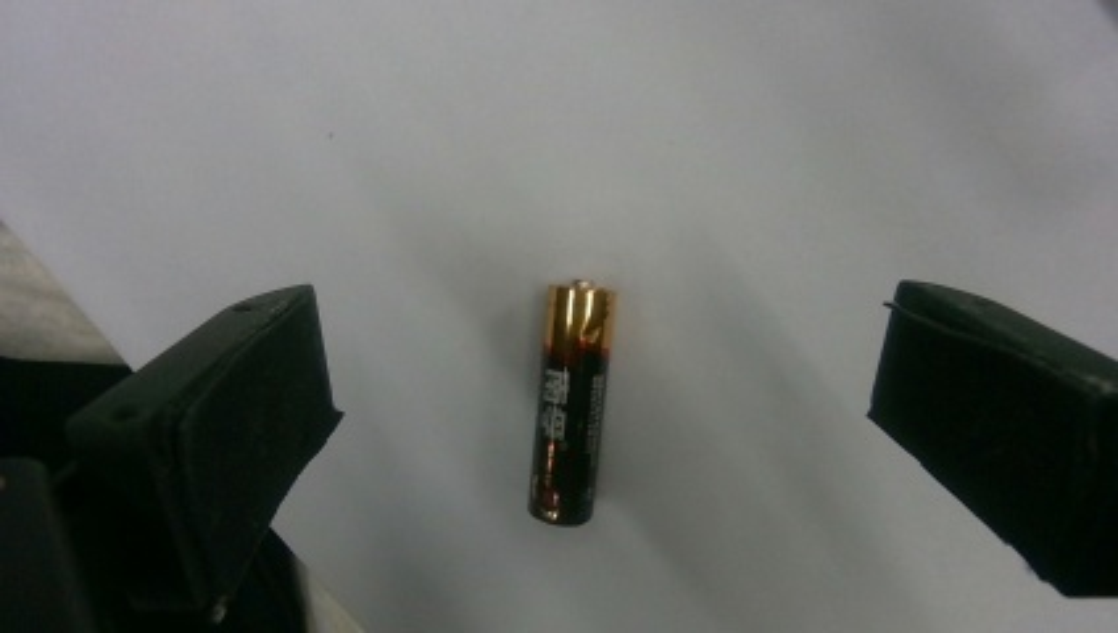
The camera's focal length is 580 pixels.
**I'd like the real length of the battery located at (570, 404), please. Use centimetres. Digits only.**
5.0

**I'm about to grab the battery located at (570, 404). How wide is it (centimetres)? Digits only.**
1.3

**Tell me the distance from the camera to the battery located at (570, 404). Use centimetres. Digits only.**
11.6

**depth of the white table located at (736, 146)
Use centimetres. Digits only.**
12.3

